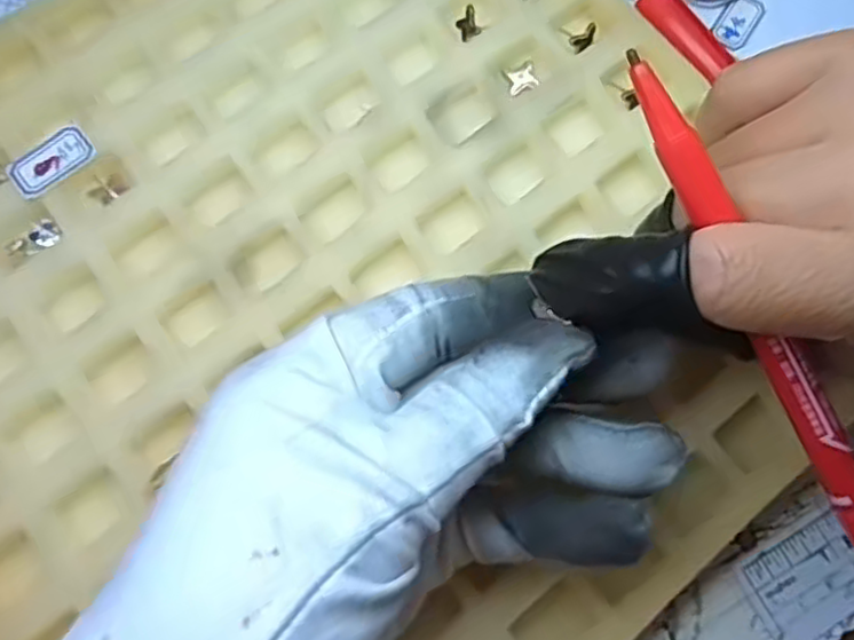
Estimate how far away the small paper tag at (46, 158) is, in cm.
23.4
